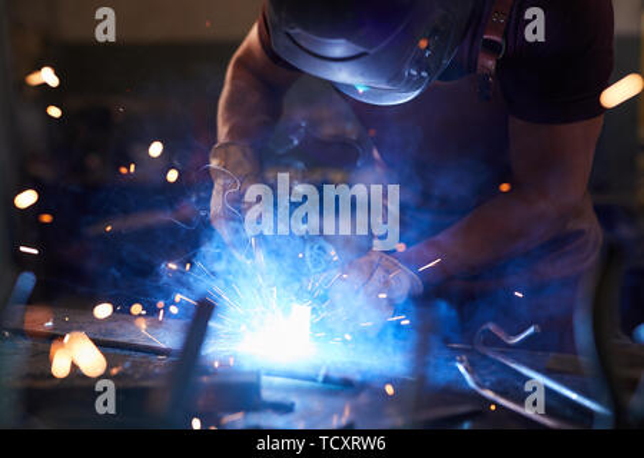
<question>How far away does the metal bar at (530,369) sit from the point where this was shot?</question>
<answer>121.3 centimeters</answer>
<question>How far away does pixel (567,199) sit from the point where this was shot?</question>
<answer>149.6 centimeters</answer>
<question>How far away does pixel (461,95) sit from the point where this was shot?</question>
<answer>157.5 centimeters</answer>
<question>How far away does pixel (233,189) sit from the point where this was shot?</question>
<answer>152.8 centimeters</answer>
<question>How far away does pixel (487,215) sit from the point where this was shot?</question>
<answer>150.0 centimeters</answer>
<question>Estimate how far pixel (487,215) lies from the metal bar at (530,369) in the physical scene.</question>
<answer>36.0 centimeters</answer>
